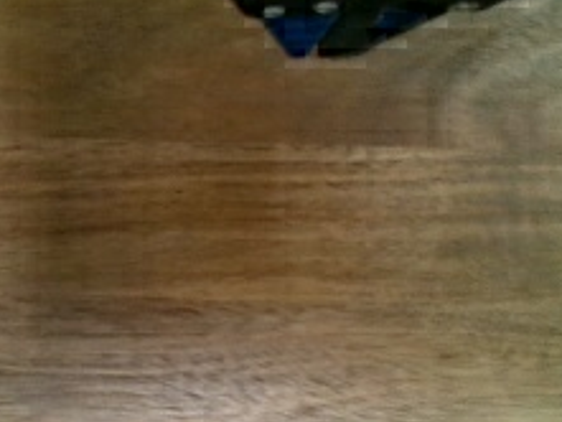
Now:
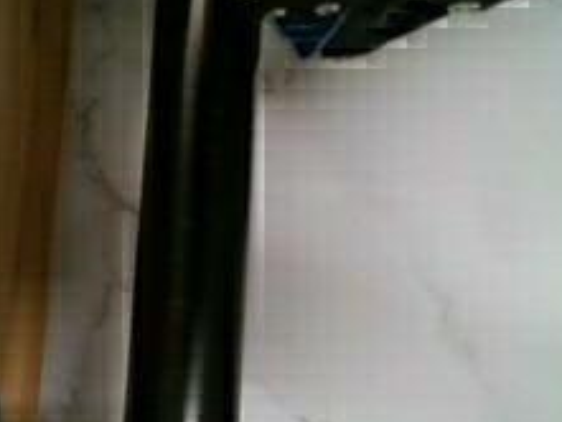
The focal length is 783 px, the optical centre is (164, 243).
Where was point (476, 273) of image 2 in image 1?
out of view
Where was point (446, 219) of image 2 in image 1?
out of view
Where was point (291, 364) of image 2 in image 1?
out of view
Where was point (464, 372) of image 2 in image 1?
out of view
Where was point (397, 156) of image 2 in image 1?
out of view
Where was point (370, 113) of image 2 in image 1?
out of view
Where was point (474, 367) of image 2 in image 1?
out of view
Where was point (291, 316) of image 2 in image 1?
out of view
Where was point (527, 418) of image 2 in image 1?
out of view
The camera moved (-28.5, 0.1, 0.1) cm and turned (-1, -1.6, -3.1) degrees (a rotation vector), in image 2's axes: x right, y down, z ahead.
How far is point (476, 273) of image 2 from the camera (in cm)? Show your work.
Match in image 1: out of view, so can't triangulate
Depth by eye ≈ 21.8 cm
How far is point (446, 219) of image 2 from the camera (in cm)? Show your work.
Match in image 1: out of view, so can't triangulate
Depth by eye ≈ 22.1 cm
